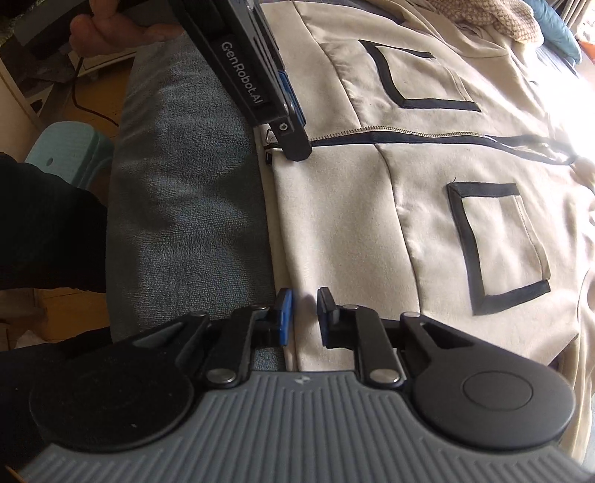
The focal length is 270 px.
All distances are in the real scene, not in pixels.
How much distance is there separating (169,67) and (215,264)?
210 millimetres

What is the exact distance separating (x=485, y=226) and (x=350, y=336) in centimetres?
18.2

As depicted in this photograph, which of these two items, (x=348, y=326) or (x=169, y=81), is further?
(x=169, y=81)

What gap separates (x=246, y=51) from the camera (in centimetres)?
7.9

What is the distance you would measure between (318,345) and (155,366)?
0.369 ft

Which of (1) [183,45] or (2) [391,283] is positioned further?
(1) [183,45]

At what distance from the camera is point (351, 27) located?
0.27m

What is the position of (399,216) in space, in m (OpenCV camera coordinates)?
(0.069, -0.010, 0.186)

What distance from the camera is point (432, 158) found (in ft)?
0.69

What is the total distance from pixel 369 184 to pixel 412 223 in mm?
42

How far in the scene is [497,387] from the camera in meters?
0.04

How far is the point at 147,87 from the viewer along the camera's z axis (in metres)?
0.22

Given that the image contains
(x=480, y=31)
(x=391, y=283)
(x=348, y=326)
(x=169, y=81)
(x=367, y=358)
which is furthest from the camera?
(x=480, y=31)

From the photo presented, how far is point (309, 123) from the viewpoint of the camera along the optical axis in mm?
209

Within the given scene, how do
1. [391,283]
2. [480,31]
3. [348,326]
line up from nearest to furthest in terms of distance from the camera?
1. [348,326]
2. [391,283]
3. [480,31]

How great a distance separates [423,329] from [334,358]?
89 mm

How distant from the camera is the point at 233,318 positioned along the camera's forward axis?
0.270 ft

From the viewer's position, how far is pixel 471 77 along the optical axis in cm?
29.3

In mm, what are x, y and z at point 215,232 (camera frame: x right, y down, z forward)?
(-55, 2, 173)

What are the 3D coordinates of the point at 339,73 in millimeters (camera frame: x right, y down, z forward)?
(36, -147, 231)

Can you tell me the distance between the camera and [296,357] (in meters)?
0.15

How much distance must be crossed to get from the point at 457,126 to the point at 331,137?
146 millimetres

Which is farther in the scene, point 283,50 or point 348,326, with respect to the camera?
point 283,50
